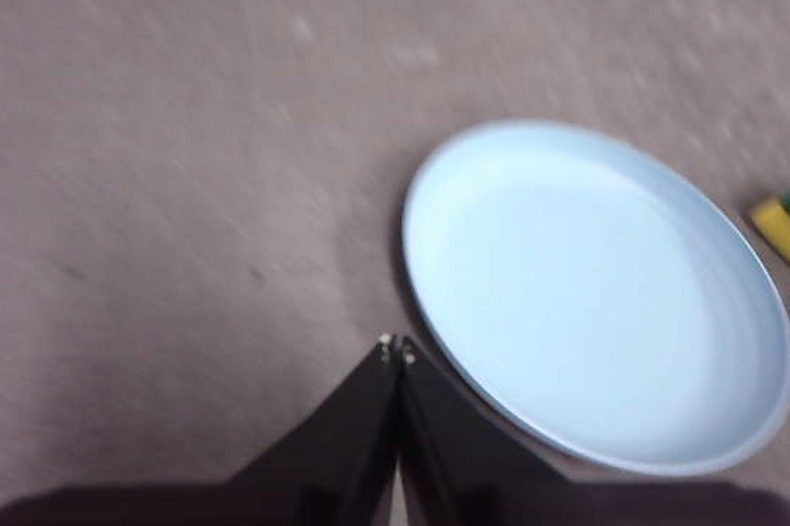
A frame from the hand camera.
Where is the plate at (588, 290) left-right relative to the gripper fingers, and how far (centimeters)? right by 9.9
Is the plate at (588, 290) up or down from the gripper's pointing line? down
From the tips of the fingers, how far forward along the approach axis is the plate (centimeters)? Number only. 18.9
